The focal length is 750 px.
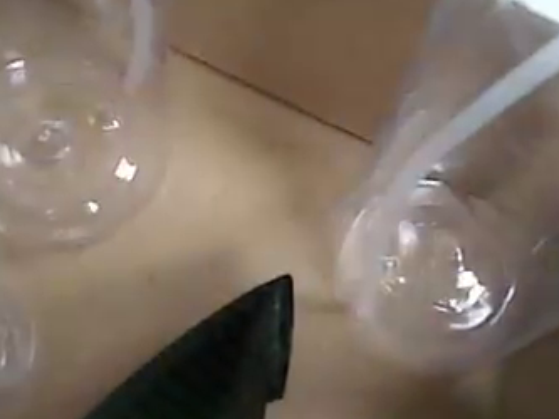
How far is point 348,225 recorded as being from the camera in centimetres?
16.3

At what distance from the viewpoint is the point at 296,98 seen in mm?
174

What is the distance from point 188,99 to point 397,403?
0.270 feet

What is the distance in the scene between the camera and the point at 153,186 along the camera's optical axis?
16.5 cm

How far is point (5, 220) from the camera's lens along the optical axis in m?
0.159

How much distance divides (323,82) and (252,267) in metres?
0.043

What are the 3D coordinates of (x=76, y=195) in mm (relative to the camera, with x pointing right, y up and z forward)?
(-42, 3, 162)

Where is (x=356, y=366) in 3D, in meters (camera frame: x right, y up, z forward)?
(0.016, -0.032, 0.153)

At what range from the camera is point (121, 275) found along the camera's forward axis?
15.7 centimetres

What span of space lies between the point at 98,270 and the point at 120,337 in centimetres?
1.5

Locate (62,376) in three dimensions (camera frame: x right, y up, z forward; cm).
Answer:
(-4.0, -3.1, 14.7)

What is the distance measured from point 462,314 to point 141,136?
0.079 metres

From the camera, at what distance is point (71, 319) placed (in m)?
0.152

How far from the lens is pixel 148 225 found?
0.532ft

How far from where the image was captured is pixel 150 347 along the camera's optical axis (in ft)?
0.495

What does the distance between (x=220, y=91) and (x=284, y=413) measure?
7.5 cm

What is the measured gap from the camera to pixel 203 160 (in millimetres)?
170

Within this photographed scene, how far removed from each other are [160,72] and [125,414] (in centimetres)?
9.7
